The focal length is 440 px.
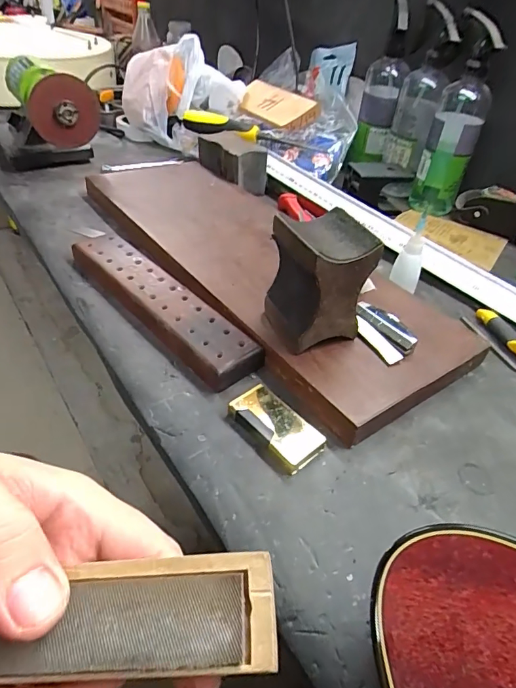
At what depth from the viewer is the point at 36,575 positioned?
136 mm

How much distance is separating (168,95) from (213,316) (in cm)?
53.4

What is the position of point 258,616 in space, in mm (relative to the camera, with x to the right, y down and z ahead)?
(0, 85, 137)

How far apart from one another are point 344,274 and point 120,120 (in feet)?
2.247

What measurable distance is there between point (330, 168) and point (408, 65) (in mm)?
167

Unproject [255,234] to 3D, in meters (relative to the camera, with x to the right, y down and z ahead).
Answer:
(-0.003, -0.127, 0.509)

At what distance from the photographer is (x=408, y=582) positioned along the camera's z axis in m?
0.145

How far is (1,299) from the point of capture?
168.9 centimetres

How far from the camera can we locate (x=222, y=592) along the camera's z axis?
141mm

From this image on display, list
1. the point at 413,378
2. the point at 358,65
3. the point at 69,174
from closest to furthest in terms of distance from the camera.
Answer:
1. the point at 413,378
2. the point at 69,174
3. the point at 358,65

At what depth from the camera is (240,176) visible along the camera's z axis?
0.625m

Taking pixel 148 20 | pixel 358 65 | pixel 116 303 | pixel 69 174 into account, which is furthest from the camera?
pixel 148 20

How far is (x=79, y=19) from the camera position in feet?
4.771

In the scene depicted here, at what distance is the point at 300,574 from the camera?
0.827ft

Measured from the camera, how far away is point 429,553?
148mm

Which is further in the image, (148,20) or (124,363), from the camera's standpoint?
(148,20)

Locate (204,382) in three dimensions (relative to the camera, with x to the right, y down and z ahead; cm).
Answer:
(-4.3, 3.1, 35.4)

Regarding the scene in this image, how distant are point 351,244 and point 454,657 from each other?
0.250 metres

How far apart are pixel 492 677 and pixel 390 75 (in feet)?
2.369

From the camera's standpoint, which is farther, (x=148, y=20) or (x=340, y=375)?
(x=148, y=20)

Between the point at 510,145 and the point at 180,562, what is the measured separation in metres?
0.653

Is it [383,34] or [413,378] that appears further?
[383,34]

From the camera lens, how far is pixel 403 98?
64.3 centimetres
